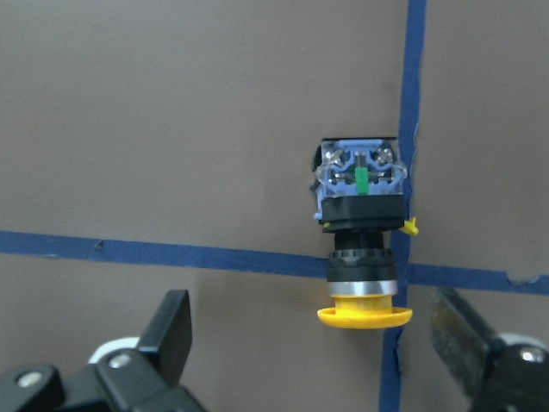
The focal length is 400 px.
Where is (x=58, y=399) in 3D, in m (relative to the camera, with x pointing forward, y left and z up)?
(0.094, 0.050, -0.045)

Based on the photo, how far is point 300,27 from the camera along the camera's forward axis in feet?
0.65

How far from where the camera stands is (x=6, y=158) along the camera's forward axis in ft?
0.61

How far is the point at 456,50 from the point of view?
20.2cm

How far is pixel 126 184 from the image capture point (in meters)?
0.19

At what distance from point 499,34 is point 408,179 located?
91 mm

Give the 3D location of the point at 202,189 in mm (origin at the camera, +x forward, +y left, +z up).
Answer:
(188, 34, 8)

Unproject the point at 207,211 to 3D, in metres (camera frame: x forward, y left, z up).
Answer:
(0.188, 0.031, -0.003)

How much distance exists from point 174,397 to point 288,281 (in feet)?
0.36

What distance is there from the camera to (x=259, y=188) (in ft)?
0.62

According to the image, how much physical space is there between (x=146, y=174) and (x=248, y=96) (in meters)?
0.06

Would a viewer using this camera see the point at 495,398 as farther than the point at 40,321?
No

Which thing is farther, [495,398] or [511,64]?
[511,64]

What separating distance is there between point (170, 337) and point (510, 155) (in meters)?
0.18

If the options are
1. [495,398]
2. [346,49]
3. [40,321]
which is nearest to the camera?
[495,398]

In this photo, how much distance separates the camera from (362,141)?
16.6 centimetres

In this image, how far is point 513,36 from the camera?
0.20 m

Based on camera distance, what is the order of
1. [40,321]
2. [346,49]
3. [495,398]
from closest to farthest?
1. [495,398]
2. [40,321]
3. [346,49]

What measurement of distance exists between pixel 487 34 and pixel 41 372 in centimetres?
23.4

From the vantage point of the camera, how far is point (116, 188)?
0.19 m

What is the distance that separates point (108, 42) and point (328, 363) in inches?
7.19

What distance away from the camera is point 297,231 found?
189 mm

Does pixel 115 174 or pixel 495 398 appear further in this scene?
pixel 115 174
